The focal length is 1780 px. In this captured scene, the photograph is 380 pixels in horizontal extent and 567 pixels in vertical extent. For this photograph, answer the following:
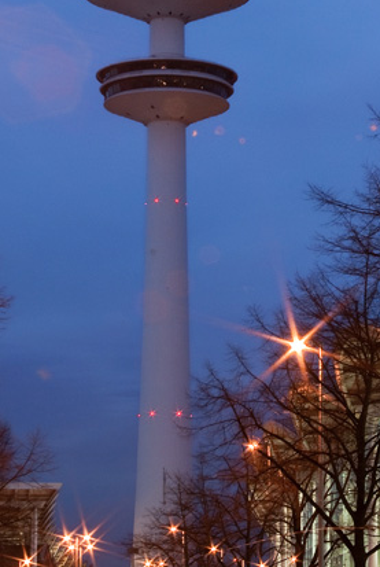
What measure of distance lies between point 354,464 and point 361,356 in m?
8.92

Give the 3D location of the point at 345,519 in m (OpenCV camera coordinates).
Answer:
(5.47, 8.28, 63.17)

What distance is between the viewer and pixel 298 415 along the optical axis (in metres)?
38.1

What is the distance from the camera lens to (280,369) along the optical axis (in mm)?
50457

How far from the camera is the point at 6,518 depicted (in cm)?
7006

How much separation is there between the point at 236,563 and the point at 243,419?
30.8 metres

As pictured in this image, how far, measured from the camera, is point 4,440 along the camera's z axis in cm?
7637

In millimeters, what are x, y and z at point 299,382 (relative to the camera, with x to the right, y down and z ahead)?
(2920, 2618, 47467)

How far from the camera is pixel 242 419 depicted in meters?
45.0

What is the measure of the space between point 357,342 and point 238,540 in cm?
3578

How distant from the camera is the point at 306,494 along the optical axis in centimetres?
4302

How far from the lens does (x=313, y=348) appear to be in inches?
1654

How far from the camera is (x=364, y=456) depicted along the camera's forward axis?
42553 millimetres

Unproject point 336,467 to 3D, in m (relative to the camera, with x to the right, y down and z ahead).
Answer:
(3.68, 4.59, 44.85)

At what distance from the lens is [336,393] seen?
40271 millimetres
